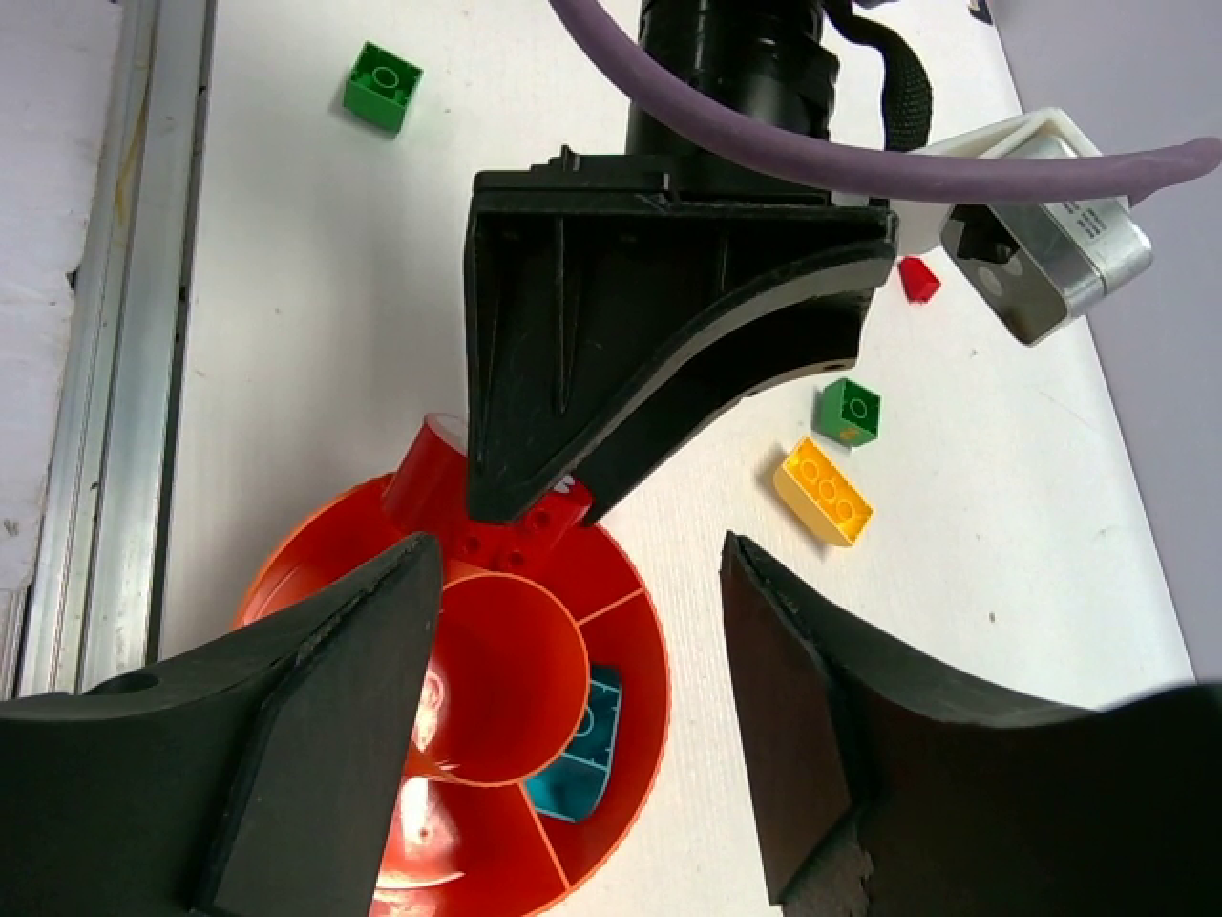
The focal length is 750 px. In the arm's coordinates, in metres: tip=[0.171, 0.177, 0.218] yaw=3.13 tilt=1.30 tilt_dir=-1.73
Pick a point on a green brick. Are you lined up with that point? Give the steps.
Green brick: at (379, 90)
Going straight down, the gripper lands at: (377, 665)
Offset right in the picture: about -0.039 m
Offset up in the picture: about 0.289 m
Picture right, in the arm's axes = (cos(yaw), sin(yaw)) = (cos(3.13), sin(3.13)) = (-1.000, 0.012)
Picture up, in the arm's axes = (-sin(yaw), cos(yaw)) = (-0.012, -1.000)
Move = offset right * picture right + offset up * picture up = -0.039 * (-1.000, 0.012) + 0.289 * (-0.012, -1.000) = (0.036, -0.289) m
Goal = tip + move = (0.171, 0.177) + (0.036, -0.289) = (0.207, -0.112) m
Length of the move = sqrt(0.036^2 + (-0.289)^2) = 0.291 m
Lined up (within 0.02 m)? 0.291 >= 0.02, so no
